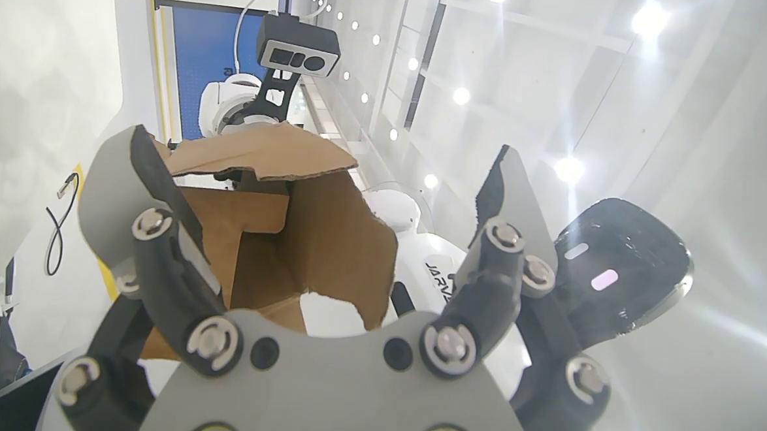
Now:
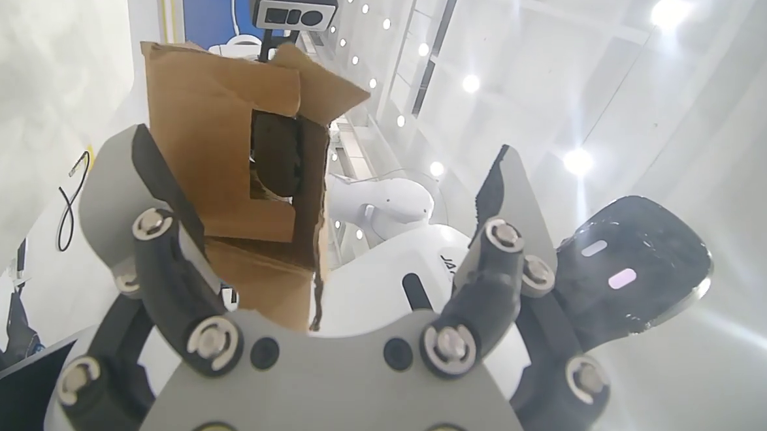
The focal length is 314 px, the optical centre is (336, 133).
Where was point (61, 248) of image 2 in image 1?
[49, 272]
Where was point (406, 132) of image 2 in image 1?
[399, 145]
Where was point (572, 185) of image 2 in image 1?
[564, 193]
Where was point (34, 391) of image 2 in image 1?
[22, 415]
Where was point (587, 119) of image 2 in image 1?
[575, 127]
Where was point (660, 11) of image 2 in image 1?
[640, 19]
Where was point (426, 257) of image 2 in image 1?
[411, 266]
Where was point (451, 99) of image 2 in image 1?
[442, 111]
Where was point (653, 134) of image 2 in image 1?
[641, 139]
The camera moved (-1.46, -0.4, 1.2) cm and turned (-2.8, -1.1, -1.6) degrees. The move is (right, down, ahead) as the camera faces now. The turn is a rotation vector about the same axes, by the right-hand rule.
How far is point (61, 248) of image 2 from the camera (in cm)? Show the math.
In image 1: (49, 272)
Lens distortion: too large to triangulate
Depth by eye ≈ 134.2 cm
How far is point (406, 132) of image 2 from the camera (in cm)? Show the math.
In image 1: (399, 145)
Lens distortion: small
With the camera's turn undone = (399, 145) rotated by (2.8, 1.1, 1.6) degrees = (405, 132)
Disparity in x = 405 - 406 = -1 px, too small to triangulate
Depth by eye ≈ 683.0 cm
